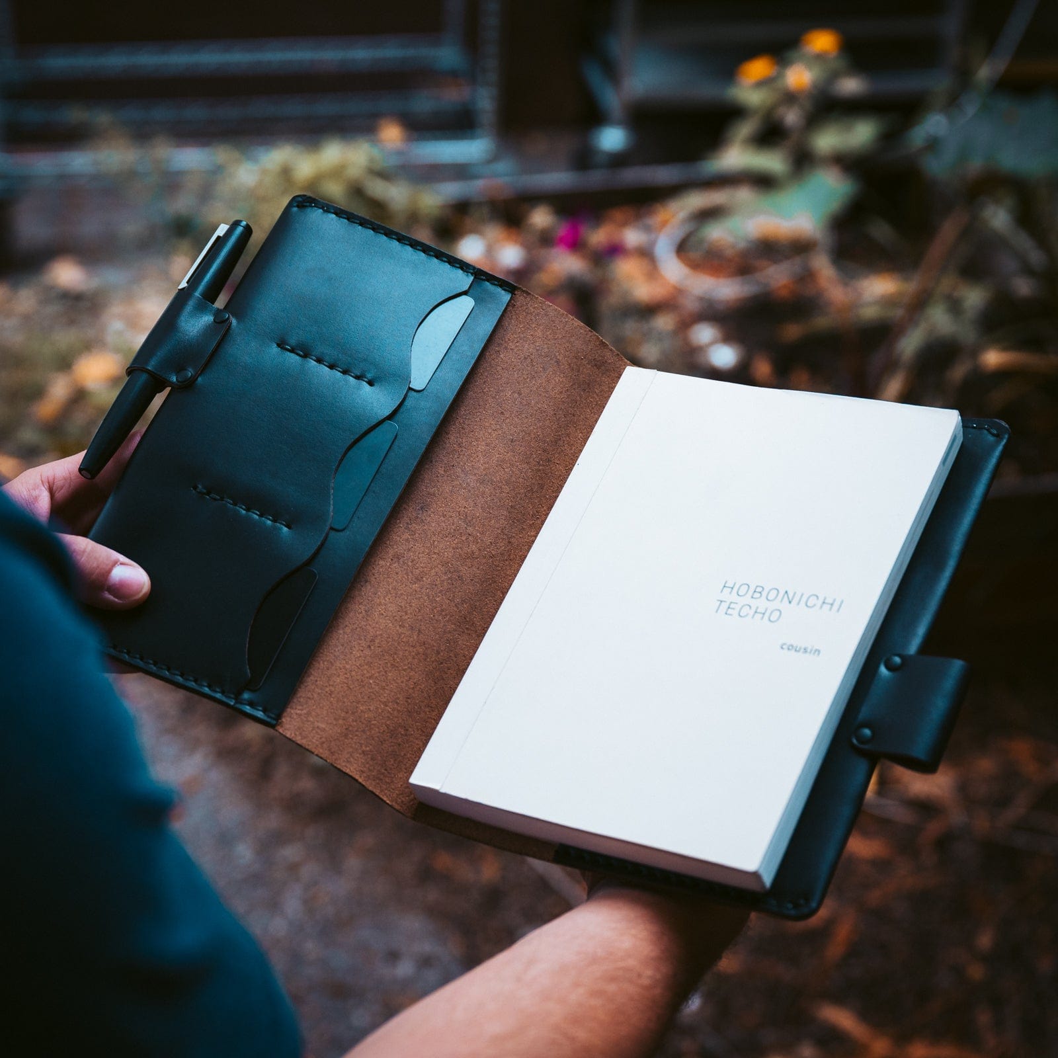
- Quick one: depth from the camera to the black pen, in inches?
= 26.1
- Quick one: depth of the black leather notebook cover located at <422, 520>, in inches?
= 26.1
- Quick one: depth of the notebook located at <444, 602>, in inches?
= 25.6
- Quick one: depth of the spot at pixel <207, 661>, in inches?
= 25.0
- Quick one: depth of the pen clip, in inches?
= 26.9
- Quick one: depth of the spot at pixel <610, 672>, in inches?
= 24.2
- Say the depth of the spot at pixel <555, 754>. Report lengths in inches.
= 23.8
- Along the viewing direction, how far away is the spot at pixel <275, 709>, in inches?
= 25.0
